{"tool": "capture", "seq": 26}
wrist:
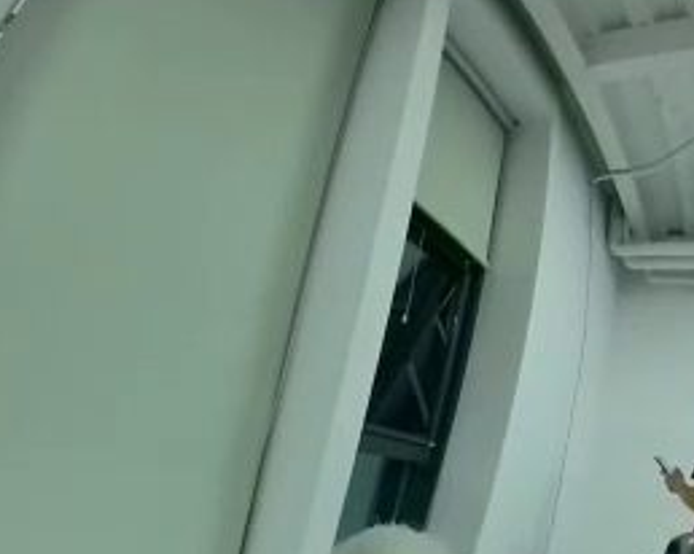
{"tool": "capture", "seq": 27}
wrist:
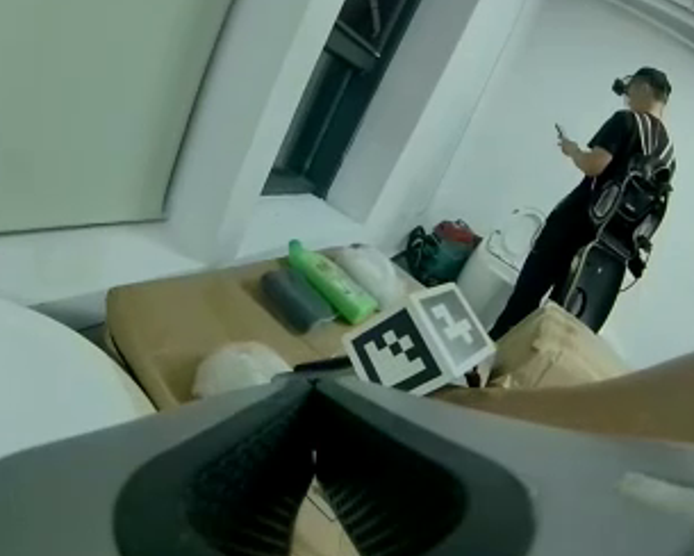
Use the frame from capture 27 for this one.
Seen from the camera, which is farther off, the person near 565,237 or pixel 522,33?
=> pixel 522,33
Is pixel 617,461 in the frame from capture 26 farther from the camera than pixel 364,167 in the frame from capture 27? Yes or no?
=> yes
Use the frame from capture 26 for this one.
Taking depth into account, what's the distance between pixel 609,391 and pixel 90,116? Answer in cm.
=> 299 centimetres
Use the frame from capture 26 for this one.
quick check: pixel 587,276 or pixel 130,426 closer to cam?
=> pixel 130,426
